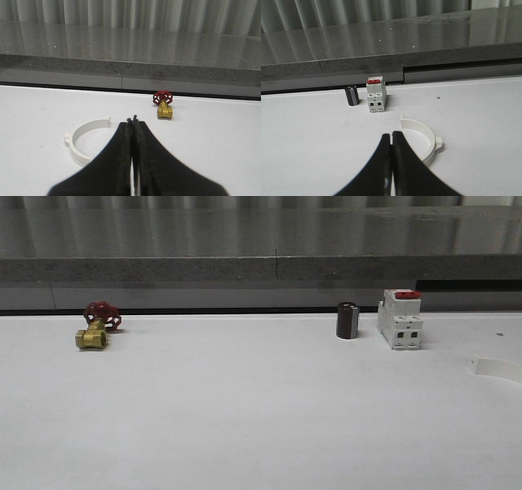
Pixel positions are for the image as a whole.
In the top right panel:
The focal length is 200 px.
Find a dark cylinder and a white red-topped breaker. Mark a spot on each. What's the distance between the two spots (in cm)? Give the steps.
Dark cylinder: pixel (351, 96), depth ≈ 49.5 cm
White red-topped breaker: pixel (375, 95), depth ≈ 45.4 cm
Offset across the image ≈ 6.2 cm
Depth offset = 49.5 − 45.4 = 4.1 cm
Total distance = √(offset across the image² + depth offset²) = √(6.2² + 4.1²) = 7.4 cm
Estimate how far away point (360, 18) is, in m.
1.07
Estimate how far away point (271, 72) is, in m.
0.59
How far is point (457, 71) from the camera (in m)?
0.56
